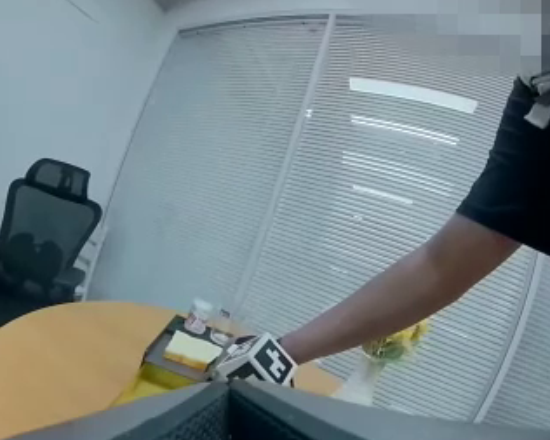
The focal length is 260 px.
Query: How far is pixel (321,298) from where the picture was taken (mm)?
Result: 1035 mm.
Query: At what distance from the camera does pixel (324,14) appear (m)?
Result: 1.289 m.
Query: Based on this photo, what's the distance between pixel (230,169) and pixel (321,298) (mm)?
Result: 737 mm.
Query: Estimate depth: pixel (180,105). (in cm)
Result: 148.5 cm.
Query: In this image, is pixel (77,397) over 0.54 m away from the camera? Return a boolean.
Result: False
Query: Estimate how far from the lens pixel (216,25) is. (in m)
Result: 1.530 m.
